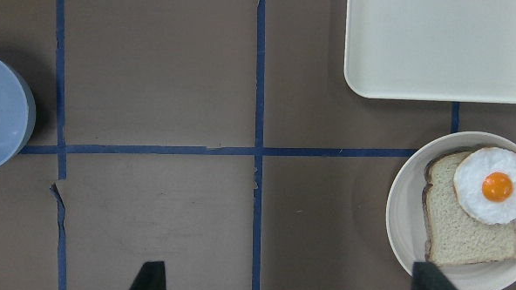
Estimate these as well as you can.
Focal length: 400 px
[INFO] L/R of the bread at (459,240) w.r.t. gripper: right
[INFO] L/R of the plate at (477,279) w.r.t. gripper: right
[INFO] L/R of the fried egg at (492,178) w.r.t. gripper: right
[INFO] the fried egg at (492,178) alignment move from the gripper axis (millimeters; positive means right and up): (263, -37)
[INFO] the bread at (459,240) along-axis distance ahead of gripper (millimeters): 311
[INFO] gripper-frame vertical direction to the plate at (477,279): down
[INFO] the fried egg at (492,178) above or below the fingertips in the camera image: above
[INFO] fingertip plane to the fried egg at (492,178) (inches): 12.2
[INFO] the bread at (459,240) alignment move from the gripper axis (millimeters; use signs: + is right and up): (229, -114)
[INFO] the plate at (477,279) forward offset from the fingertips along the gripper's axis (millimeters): 313
